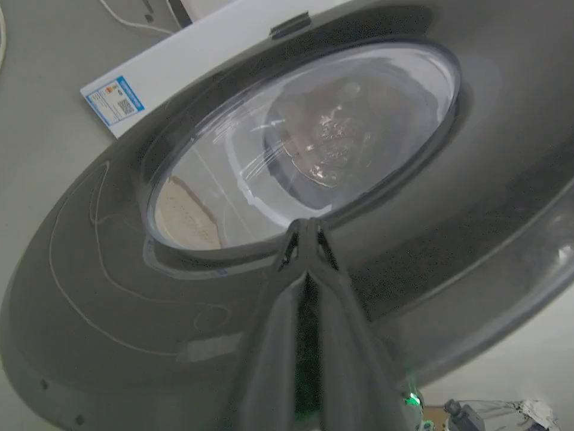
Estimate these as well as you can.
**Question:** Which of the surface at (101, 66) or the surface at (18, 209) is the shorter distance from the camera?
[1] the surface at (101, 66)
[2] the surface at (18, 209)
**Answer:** [2]

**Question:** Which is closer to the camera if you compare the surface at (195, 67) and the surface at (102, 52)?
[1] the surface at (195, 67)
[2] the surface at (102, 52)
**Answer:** [1]

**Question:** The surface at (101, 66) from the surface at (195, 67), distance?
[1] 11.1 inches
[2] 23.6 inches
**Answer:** [1]

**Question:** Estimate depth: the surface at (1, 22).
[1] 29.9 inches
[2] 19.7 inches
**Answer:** [2]

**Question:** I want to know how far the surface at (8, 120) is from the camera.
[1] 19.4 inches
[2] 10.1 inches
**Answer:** [1]

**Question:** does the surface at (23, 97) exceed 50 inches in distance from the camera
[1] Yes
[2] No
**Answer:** [2]

